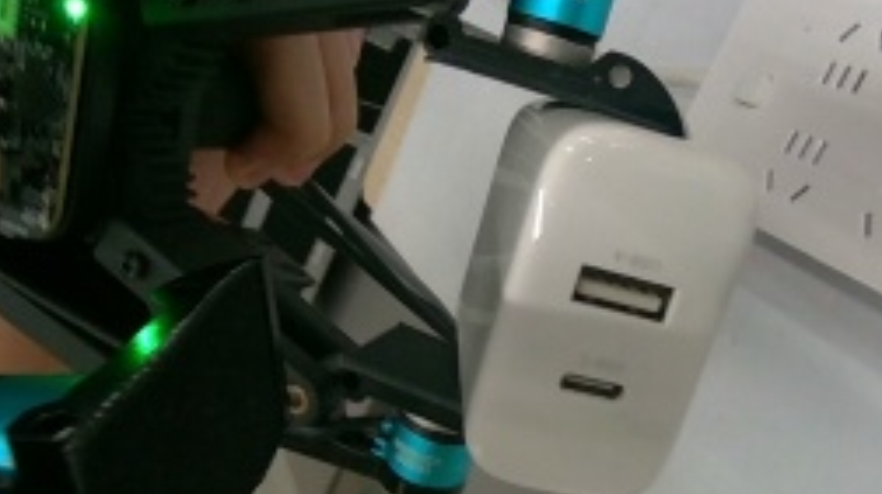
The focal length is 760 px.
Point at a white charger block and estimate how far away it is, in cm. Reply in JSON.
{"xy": [614, 229], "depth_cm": 7.8}
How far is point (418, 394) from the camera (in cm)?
10.6
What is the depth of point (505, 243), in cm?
8.2
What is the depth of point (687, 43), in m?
0.354
